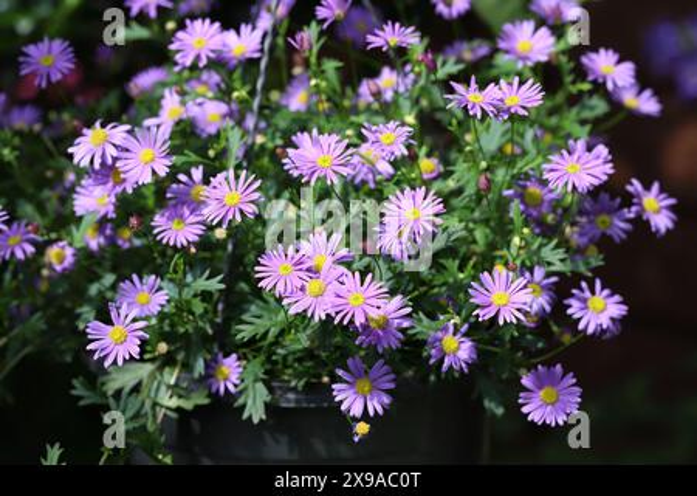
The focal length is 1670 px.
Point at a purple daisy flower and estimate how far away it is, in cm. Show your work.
Pixel: (578, 168)
Opposite edges: (542, 174), (611, 160)
Apparent size = √((611 - 542)² + (174 - 160)²) = 70 px
Actual size ≈ 2.9 cm
Depth = focal length × actual size / apparent size = 1670 × 2.9 / 70 = 69.2 cm
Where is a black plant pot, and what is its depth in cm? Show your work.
Pixel: (330, 433)
Opposite edges: (169, 436), (479, 423)
Apparent size = √((479 - 169)² + (436 - 423)²) = 310 px
Actual size ≈ 13.5 cm
Depth = focal length × actual size / apparent size = 1670 × 13.5 / 310 = 72.7 cm
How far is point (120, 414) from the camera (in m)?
0.71
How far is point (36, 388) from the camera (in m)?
0.84
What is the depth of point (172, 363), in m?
0.74
